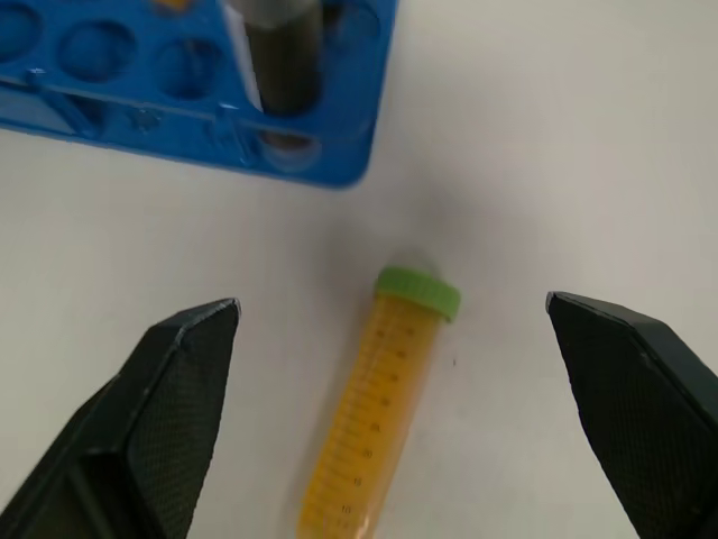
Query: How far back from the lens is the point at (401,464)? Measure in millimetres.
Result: Estimated at 170 millimetres.
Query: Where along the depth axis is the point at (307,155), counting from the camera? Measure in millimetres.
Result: Looks like 188 millimetres.
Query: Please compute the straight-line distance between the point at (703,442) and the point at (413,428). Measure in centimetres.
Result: Estimated: 12.5 centimetres.
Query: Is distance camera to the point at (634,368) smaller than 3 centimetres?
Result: No.
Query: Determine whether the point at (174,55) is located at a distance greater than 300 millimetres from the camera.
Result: No.
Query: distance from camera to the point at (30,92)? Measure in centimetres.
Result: That's 16.3 centimetres.
